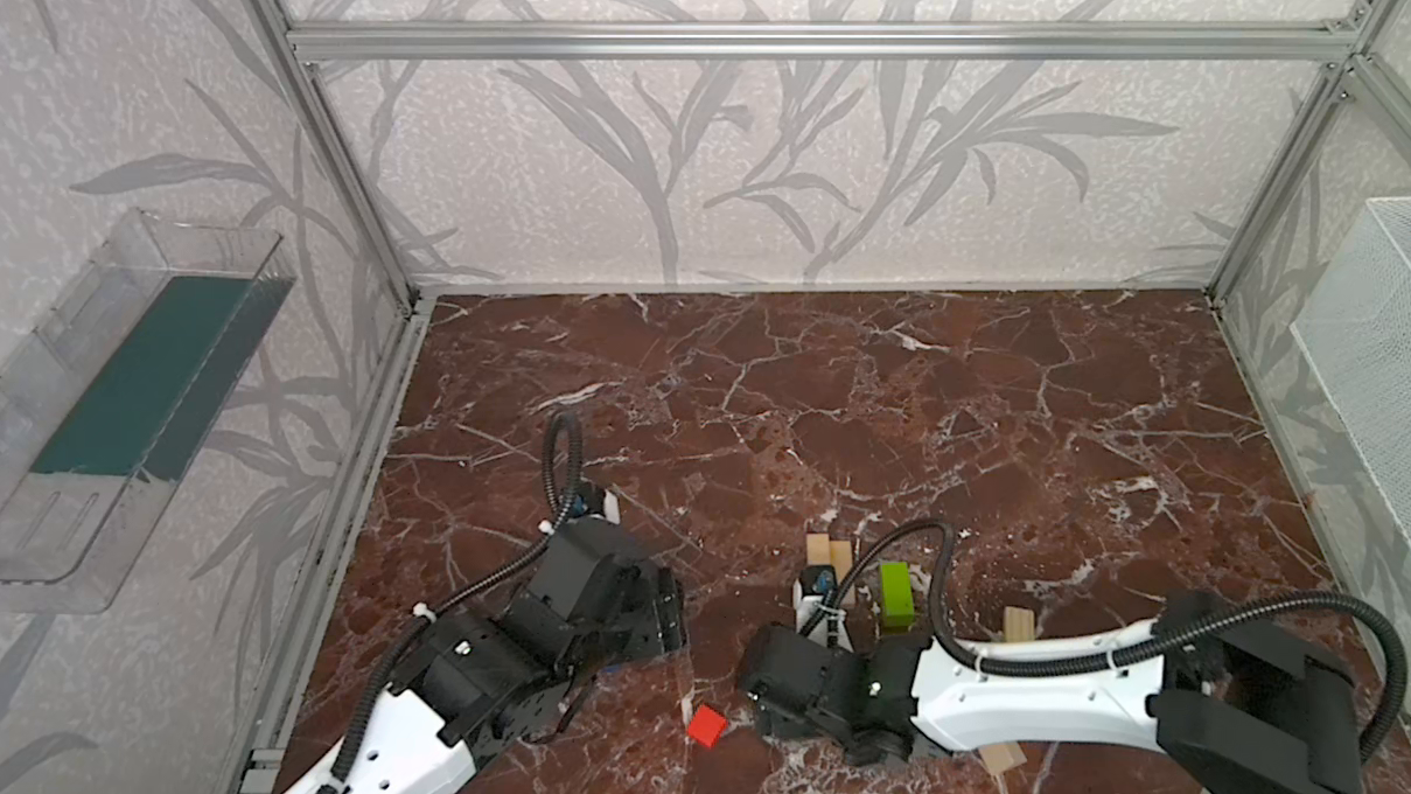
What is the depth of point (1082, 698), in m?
0.503
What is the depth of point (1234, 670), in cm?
51.8
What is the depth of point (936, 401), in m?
1.121
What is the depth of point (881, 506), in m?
1.020
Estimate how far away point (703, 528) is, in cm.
99.5
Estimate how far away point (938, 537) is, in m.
0.993
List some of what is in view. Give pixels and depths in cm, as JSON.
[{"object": "red block", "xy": [706, 724], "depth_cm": 84.9}]
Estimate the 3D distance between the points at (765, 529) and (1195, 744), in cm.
60.1
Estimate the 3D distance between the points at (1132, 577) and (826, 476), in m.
0.364
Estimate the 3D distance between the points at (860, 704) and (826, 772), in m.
0.258
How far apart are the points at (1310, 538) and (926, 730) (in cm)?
65.8
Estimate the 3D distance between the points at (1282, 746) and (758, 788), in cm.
50.9
